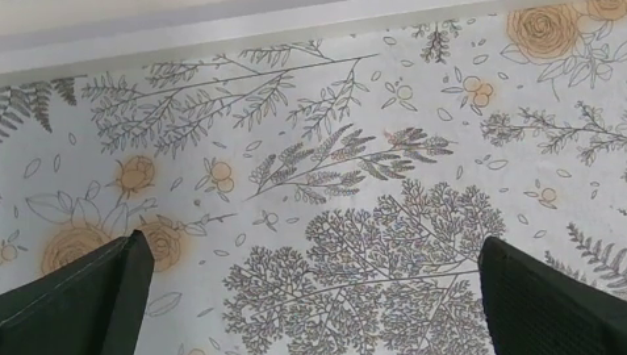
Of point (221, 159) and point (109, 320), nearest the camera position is point (109, 320).
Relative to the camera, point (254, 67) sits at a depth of 30.4 cm.
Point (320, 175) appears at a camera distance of 30.1 cm.
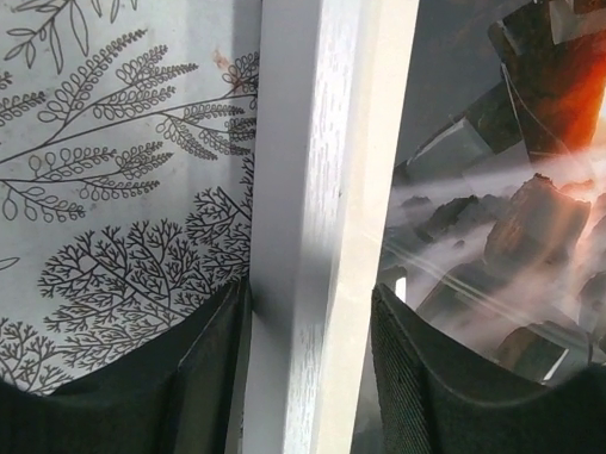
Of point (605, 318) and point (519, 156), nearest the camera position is point (519, 156).
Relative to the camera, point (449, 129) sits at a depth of 17.3 cm.
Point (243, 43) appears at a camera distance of 12.5 cm.
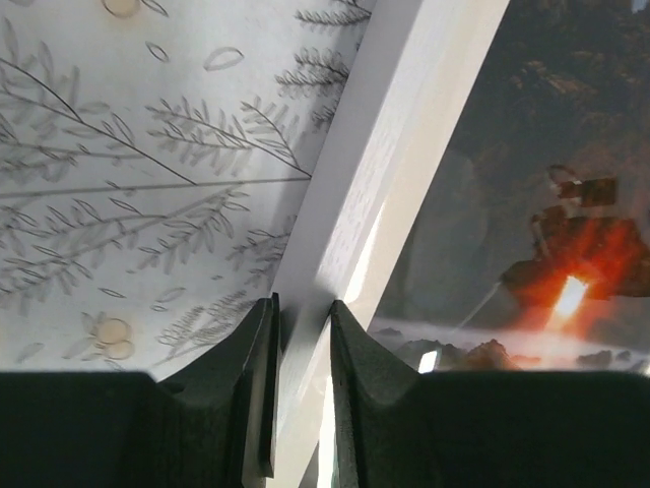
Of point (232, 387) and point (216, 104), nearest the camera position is point (232, 387).
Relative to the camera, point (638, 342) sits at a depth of 29.4 cm.
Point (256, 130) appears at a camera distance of 13.7 cm.
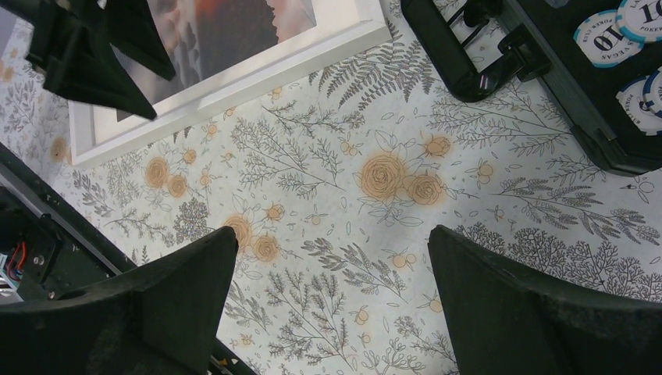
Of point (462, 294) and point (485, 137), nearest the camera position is point (462, 294).
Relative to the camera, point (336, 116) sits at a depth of 33.7 cm.
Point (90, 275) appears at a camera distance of 44.9 cm.
